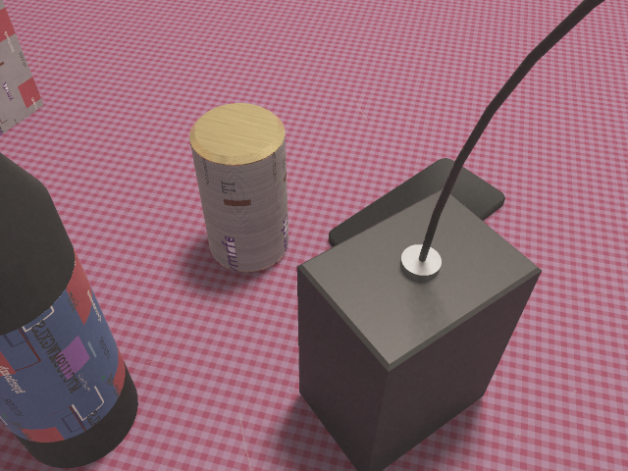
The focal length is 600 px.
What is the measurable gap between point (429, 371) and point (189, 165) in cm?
34.6

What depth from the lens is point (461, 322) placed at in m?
0.288

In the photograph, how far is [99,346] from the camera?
33.4 centimetres

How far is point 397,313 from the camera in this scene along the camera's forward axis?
28.9 centimetres

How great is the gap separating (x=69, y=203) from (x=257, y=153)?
0.228 metres

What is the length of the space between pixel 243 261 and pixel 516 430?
0.754 feet

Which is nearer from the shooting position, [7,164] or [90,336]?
[7,164]

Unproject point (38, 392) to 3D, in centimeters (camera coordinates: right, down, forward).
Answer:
(-14.2, 8.1, 31.1)

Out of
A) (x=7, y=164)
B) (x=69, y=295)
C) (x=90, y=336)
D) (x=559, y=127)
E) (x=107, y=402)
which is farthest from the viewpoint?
(x=559, y=127)

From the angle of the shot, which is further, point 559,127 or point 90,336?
point 559,127

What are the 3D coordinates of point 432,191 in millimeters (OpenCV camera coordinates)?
(106, -39, 538)

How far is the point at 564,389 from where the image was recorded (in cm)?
42.0

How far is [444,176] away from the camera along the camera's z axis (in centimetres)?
55.2

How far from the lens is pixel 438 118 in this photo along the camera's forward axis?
24.51 inches

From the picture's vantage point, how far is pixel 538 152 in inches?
23.14

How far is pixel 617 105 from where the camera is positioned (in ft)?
2.100

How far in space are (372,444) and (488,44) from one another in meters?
0.545
